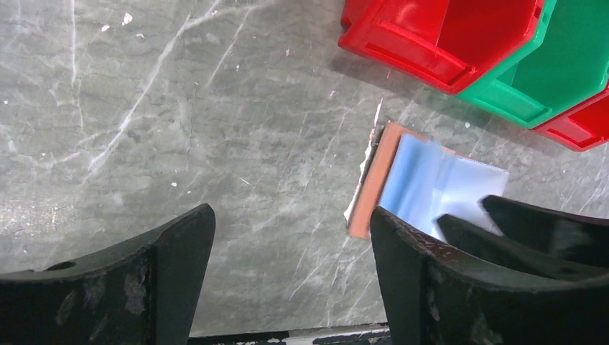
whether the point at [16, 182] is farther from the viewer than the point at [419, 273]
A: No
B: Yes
B
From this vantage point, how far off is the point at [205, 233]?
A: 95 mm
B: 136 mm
B
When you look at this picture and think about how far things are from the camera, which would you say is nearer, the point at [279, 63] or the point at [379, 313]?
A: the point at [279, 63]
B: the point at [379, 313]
A
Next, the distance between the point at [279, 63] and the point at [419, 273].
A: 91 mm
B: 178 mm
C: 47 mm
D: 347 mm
B
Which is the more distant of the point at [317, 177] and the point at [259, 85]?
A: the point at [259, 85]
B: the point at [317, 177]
B
